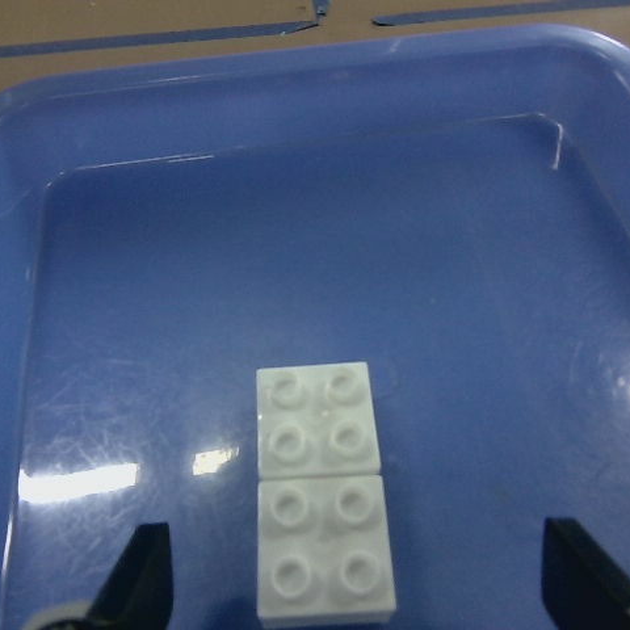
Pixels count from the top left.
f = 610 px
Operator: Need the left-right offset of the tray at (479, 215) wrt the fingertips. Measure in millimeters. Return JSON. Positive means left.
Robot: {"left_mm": -53}
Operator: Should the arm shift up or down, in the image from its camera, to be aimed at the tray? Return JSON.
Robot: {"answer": "up"}
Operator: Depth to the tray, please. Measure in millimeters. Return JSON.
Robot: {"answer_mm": 233}
